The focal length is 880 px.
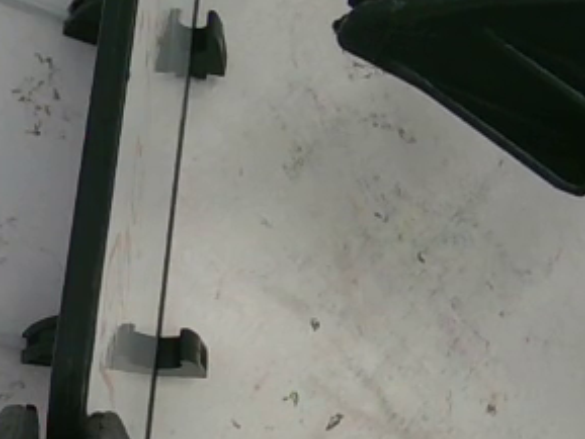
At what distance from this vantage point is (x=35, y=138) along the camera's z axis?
357mm

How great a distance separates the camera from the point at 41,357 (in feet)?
1.059

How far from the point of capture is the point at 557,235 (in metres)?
0.521

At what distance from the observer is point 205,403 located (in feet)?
1.196

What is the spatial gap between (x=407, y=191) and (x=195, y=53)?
0.132 metres

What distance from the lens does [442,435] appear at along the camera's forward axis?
433 millimetres

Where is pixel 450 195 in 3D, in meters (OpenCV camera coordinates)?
(0.078, -0.011, 0.484)

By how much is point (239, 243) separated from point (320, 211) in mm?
50

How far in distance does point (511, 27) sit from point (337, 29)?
0.145 ft

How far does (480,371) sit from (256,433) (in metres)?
0.137

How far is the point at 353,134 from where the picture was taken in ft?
1.504

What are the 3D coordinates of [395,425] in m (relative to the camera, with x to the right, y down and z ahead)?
(0.047, 0.096, 0.418)

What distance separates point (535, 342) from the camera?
0.487 meters

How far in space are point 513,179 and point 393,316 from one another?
123mm

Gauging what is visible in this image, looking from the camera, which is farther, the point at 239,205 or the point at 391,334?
the point at 391,334

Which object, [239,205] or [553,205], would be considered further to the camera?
[553,205]

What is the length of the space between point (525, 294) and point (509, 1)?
0.924ft

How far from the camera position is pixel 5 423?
12.2 centimetres

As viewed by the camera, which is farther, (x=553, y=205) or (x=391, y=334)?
(x=553, y=205)

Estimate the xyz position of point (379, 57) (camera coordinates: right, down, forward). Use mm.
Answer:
(22, -44, 260)

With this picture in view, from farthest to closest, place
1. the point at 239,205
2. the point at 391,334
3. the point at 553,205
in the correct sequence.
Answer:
the point at 553,205
the point at 391,334
the point at 239,205

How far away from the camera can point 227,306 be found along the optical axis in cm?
38.5

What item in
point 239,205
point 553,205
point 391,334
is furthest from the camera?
point 553,205
